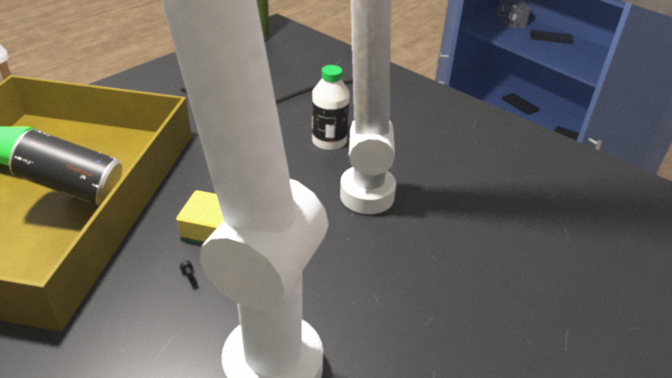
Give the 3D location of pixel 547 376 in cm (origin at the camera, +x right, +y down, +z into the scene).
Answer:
(23.1, 20.4, 63.8)

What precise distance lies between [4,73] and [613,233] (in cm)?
201.5

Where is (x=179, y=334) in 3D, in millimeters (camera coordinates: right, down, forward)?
(-177, 165, 664)

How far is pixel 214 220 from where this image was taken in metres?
0.75

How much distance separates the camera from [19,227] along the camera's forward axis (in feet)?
2.57

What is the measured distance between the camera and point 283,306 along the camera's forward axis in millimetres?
526

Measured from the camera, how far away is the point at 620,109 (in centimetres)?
153.8

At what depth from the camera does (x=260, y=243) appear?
458 mm

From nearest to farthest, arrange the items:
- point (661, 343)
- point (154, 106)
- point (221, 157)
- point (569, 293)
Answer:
point (221, 157) < point (661, 343) < point (569, 293) < point (154, 106)

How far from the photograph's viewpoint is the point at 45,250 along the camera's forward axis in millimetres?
754

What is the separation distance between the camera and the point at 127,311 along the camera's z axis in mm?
686

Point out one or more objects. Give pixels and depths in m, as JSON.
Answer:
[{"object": "bolt", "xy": [187, 270], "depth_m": 0.724}, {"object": "can", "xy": [64, 166], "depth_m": 0.737}, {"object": "bottle", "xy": [330, 110], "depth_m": 0.906}]

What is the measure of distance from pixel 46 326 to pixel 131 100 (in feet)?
1.33

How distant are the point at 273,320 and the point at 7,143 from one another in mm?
547

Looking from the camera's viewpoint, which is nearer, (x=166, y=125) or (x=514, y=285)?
(x=514, y=285)

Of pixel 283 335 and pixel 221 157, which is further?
pixel 283 335

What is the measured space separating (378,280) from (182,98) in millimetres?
430

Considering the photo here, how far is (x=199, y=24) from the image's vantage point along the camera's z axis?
36.7 cm
